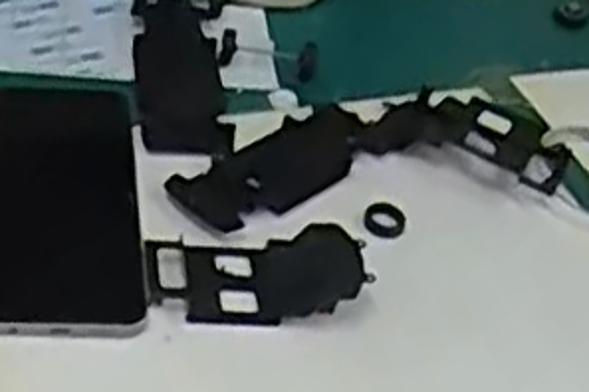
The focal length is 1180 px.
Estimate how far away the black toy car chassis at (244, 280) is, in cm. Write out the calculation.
Opposite edges: (149, 298), (372, 276)
Physical size ≈ 9.9 cm
Size in the image = √((372 - 149)² + (298 - 276)²) = 224 px
Distance from the camera = focal length · physical size / size in the image = 1180 · 9.9 / 224 = 52.2 cm
